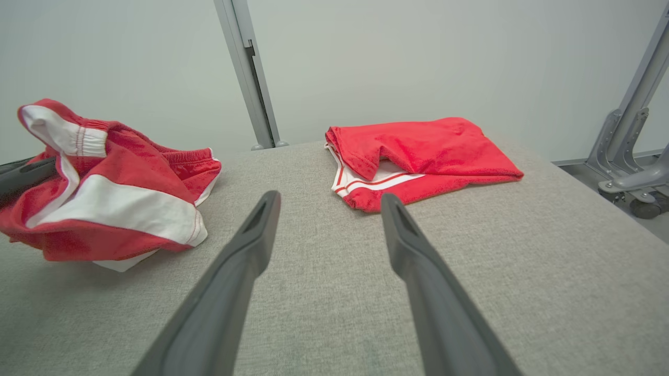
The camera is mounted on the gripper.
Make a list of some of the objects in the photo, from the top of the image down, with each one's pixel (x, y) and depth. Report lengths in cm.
- folded red cloth: [413, 162]; 28.5 cm
- folded red cloth: [116, 193]; 18.4 cm

